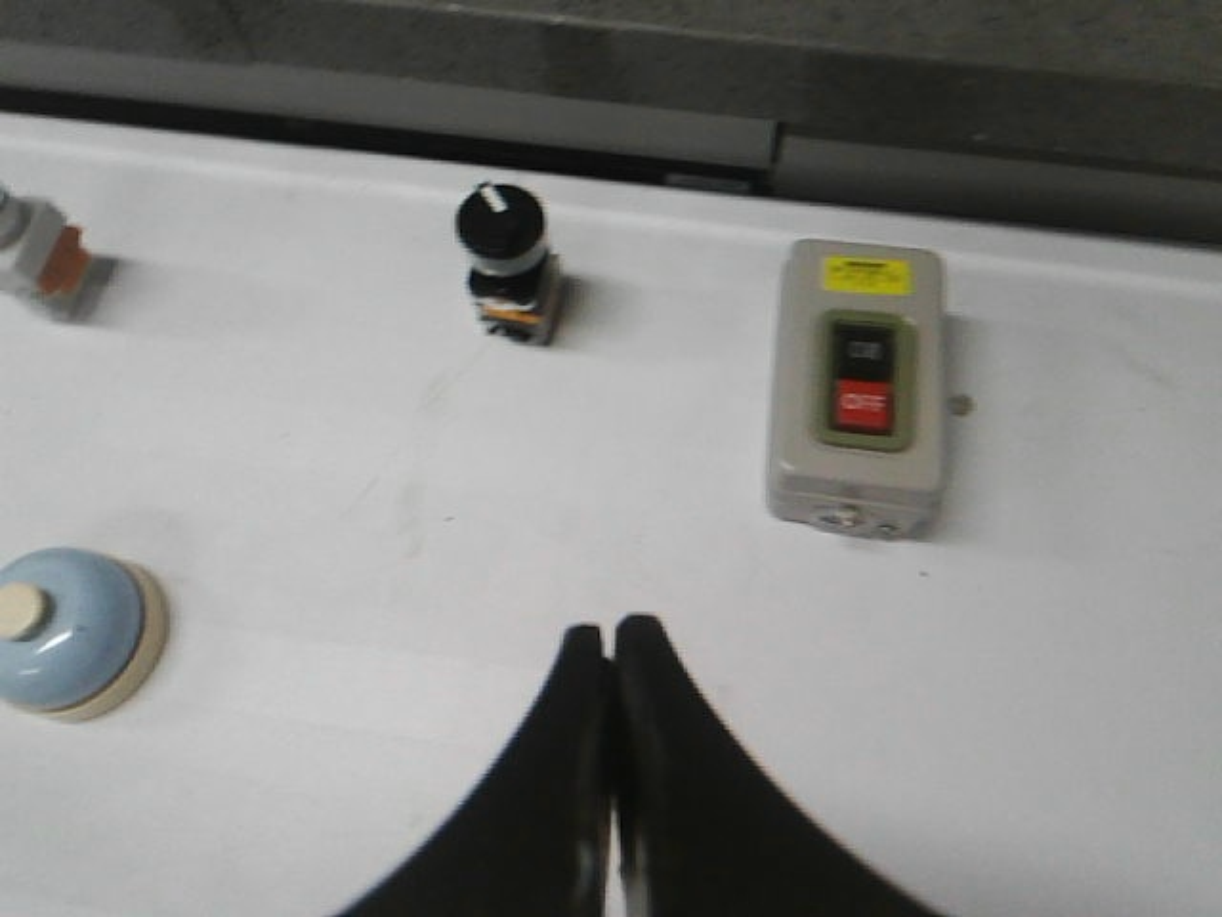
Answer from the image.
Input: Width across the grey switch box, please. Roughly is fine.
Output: 58 millimeters
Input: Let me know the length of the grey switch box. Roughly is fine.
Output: 108 millimeters
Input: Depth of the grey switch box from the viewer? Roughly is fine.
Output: 328 millimeters
